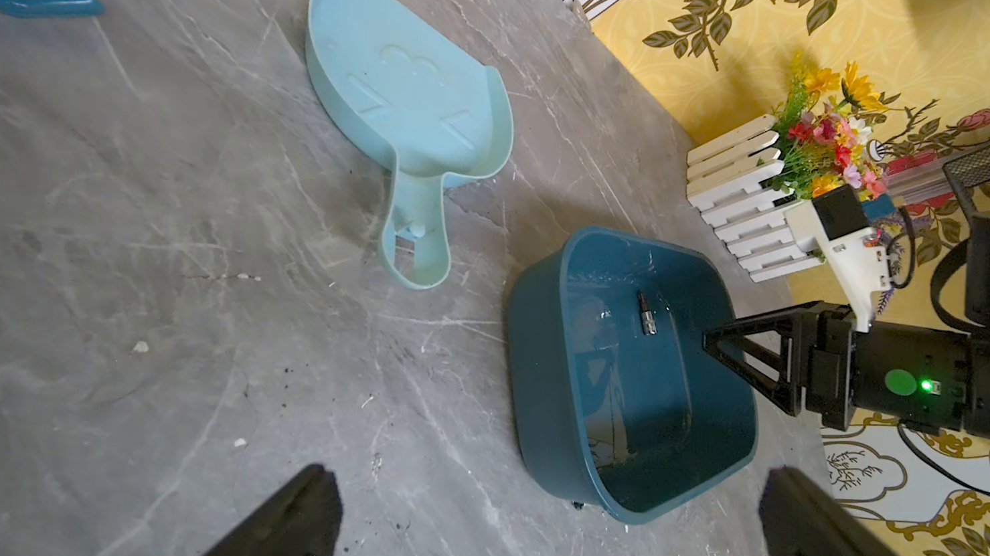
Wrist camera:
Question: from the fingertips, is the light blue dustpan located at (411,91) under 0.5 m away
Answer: Yes.

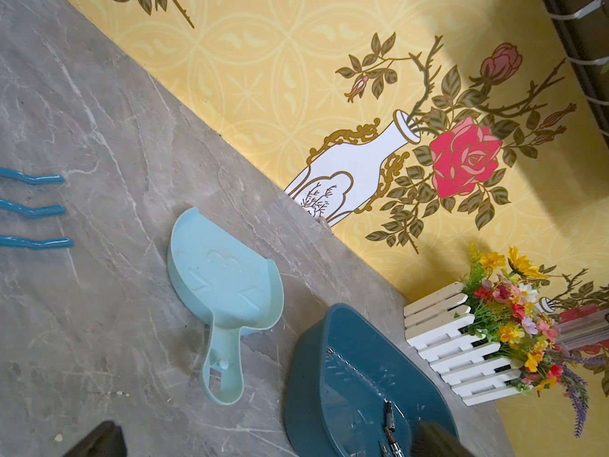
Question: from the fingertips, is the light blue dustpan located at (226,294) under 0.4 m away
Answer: Yes.

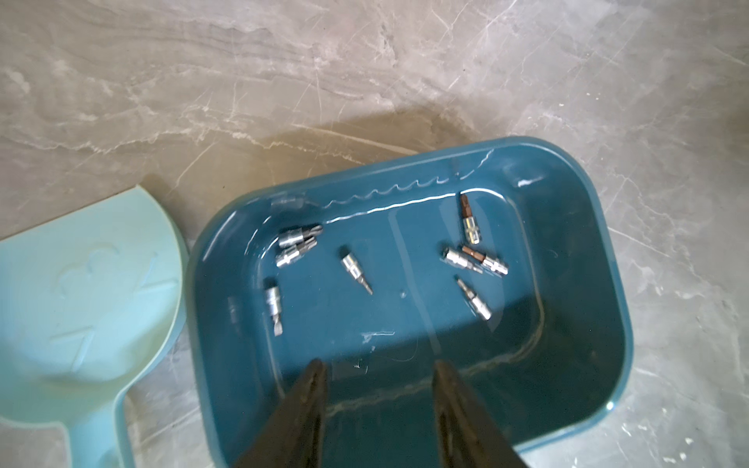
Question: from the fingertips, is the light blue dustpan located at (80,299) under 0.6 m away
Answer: Yes.

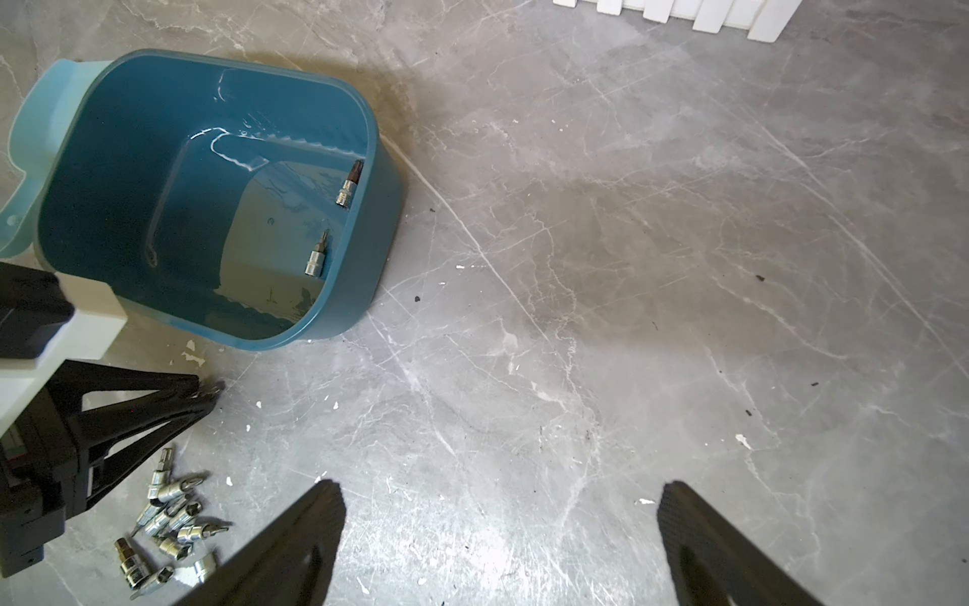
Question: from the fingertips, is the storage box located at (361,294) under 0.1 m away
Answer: No.

